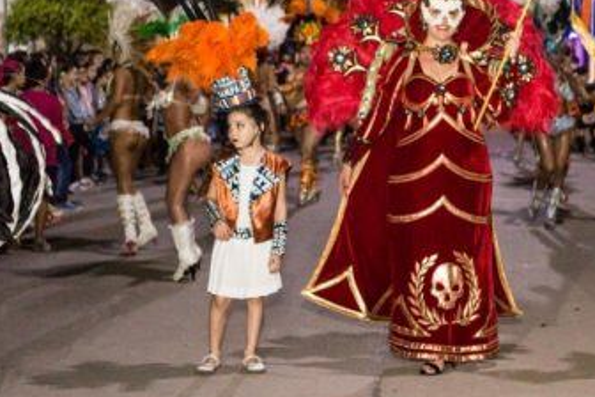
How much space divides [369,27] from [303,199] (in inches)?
205

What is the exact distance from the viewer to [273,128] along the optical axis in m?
9.85

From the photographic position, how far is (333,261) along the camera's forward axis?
7.87 metres

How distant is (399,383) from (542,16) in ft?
75.8

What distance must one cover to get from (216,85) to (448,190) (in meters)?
1.63

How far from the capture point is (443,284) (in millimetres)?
6925

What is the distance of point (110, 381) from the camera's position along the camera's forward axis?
273 inches

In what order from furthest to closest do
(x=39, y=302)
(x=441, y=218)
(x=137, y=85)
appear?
(x=137, y=85) > (x=39, y=302) > (x=441, y=218)

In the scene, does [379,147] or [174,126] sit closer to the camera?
[379,147]

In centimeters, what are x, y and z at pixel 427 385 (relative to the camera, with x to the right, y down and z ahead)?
(67, 96, 665)

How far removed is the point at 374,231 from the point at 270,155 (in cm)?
98

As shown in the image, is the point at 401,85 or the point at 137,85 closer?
the point at 401,85

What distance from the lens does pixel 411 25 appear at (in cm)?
714

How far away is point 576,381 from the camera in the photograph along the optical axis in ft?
21.7

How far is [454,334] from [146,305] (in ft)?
9.54

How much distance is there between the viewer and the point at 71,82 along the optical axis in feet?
59.1

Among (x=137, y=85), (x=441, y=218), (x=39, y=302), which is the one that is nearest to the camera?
(x=441, y=218)

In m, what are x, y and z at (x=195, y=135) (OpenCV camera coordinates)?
(-0.80, -0.50, 10.34)

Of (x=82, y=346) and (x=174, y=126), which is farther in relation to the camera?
(x=174, y=126)

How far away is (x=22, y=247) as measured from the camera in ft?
40.4

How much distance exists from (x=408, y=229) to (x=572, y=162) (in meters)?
14.0

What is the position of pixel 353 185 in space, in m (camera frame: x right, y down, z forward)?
(0.34, -0.08, 7.80)

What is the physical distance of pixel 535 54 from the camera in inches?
292
